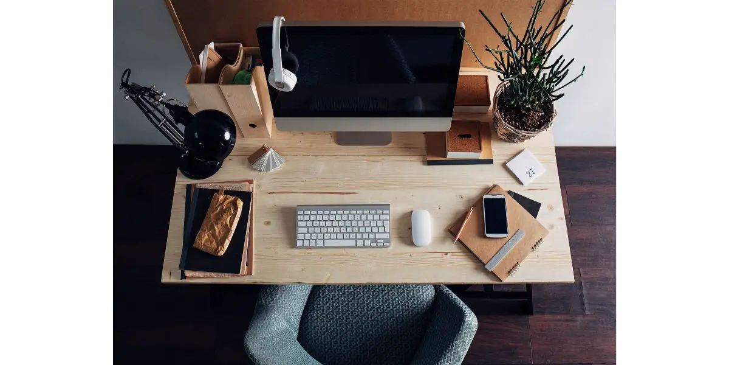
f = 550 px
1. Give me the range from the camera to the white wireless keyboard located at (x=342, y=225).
~164.6 cm
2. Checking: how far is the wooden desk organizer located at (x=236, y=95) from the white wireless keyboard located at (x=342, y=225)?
~48.9 cm
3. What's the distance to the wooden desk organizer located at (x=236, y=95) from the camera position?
~155.4 cm
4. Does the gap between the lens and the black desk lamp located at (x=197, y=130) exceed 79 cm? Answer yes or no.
Yes
